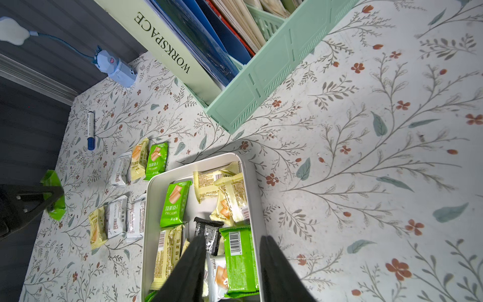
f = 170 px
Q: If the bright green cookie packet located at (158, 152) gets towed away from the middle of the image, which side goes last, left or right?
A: right
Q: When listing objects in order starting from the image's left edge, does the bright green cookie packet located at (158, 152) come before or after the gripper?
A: before
